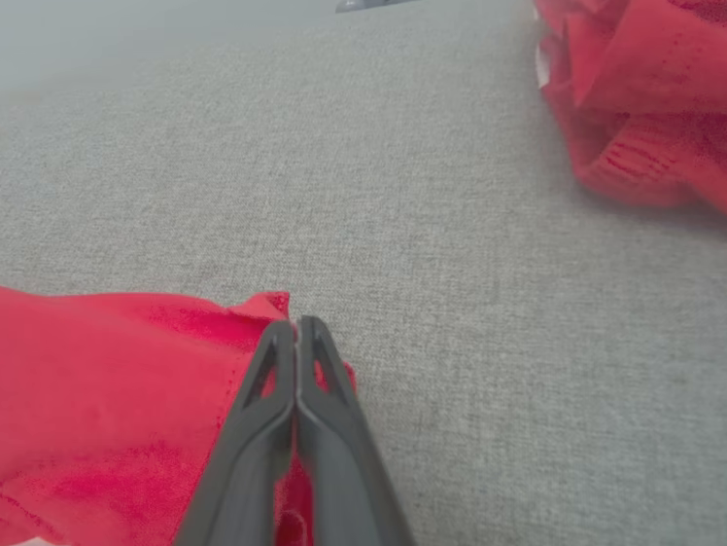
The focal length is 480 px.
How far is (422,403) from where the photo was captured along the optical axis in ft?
0.446

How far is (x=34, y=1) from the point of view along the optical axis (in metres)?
0.617

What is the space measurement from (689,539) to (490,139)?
0.454 feet

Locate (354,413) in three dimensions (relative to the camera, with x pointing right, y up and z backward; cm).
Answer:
(-0.2, -2.3, -7.8)

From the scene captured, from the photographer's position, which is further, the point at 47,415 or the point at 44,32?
the point at 44,32

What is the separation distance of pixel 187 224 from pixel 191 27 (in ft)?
1.761

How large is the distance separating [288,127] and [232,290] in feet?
0.311

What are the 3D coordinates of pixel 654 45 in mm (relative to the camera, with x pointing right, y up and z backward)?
(67, 53, -122)

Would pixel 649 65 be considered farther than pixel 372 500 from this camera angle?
Yes

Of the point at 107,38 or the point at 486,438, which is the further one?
the point at 107,38

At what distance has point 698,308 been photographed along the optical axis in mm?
139

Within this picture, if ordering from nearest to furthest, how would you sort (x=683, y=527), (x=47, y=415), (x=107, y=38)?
(x=683, y=527) < (x=47, y=415) < (x=107, y=38)

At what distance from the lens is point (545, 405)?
5.14 inches

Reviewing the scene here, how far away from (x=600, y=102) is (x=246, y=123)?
16.3cm

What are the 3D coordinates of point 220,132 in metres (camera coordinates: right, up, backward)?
(-0.073, 0.072, -0.240)

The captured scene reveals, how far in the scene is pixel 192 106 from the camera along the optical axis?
267 mm

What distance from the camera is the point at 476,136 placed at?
196 mm

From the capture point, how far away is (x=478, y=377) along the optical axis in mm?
138

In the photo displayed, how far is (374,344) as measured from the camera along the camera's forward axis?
14.9cm

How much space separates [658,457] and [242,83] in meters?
0.256

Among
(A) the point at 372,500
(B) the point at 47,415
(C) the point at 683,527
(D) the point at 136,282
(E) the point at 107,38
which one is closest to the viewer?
(A) the point at 372,500

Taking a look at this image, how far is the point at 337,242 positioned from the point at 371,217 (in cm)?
1.6

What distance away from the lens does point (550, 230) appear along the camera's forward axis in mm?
163
